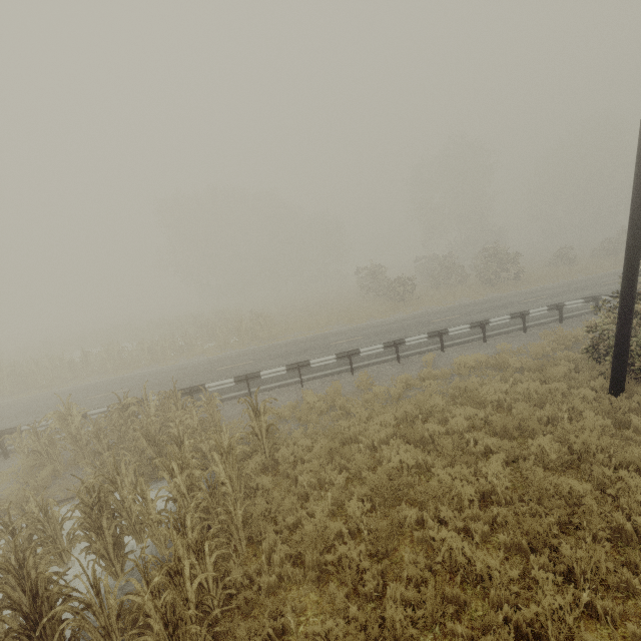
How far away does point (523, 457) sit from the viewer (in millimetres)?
6652

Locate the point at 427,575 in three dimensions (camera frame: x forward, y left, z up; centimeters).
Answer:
(445, -148, -354)

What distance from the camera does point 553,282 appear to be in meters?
24.1

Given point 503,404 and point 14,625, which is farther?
point 503,404

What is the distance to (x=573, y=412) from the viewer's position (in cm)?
784

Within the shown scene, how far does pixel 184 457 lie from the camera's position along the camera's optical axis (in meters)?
6.33

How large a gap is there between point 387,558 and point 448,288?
88.0 ft

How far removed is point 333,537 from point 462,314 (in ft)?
51.6

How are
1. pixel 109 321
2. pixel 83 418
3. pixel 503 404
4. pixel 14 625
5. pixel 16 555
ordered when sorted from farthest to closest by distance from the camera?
pixel 109 321 → pixel 83 418 → pixel 503 404 → pixel 16 555 → pixel 14 625

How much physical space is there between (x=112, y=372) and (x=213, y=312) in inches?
536

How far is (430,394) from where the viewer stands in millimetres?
9484

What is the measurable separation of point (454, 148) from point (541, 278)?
1047 inches

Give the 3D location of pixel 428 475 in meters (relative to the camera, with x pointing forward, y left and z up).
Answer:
(6.85, -2.30, -3.31)

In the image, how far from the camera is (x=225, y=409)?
11.6 m

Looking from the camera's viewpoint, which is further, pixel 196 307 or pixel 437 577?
pixel 196 307

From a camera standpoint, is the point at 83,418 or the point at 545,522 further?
the point at 83,418

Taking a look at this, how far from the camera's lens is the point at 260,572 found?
5.28 meters

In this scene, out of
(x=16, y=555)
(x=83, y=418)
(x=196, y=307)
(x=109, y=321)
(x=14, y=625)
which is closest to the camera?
(x=14, y=625)

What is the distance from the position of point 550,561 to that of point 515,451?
2.27 metres

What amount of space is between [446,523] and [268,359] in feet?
38.0

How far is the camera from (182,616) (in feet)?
13.3
